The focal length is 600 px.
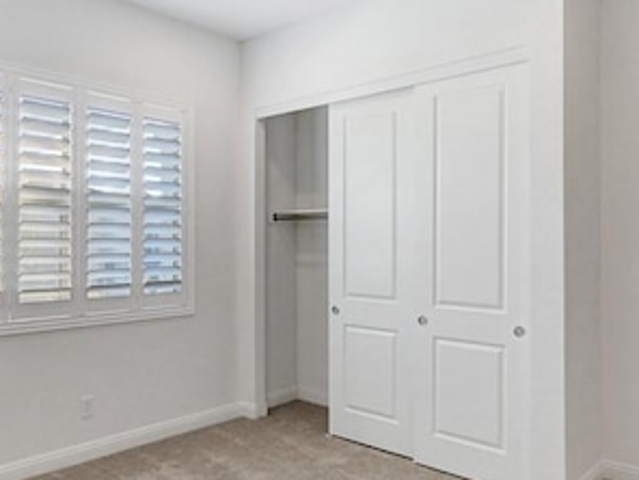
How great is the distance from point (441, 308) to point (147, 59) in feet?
7.90

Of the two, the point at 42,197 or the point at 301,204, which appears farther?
the point at 301,204

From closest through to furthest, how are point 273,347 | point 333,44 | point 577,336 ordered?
point 577,336, point 333,44, point 273,347

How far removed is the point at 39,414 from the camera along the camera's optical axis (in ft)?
10.5

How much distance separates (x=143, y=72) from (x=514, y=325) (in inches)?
106

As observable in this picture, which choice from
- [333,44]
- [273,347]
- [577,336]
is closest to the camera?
[577,336]

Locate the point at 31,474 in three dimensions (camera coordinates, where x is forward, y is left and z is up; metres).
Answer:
(3.15, 1.61, -1.31)

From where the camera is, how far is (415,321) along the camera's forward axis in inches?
143

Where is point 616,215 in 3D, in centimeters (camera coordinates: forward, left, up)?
(349, -159, 13)

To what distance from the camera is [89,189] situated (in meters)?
3.45

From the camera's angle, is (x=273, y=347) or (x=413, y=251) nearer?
(x=413, y=251)

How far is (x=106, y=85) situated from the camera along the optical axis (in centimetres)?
357

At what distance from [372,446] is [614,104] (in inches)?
95.6

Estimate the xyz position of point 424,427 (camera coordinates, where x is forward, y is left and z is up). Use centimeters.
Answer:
(356, -59, -109)

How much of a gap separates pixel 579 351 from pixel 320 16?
2561mm

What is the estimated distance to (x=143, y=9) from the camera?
3.81m

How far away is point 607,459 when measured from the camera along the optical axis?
351 centimetres

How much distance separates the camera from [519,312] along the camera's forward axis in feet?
10.6

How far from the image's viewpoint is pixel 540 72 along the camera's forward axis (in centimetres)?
312

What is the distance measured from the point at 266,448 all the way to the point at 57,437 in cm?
128

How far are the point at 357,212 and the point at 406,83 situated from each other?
33.7 inches

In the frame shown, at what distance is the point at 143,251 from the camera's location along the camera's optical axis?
3.77 m
